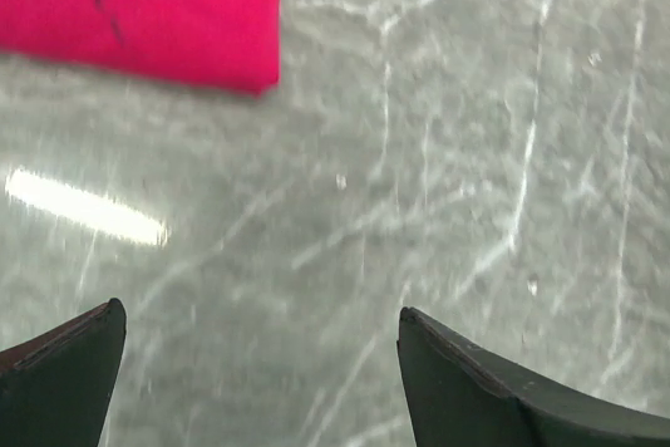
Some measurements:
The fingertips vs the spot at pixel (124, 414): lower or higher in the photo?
higher

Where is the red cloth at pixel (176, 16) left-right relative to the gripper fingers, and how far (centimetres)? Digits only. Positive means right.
-5.4

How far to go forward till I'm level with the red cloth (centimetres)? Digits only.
19.6

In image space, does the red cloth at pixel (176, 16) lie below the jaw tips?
no

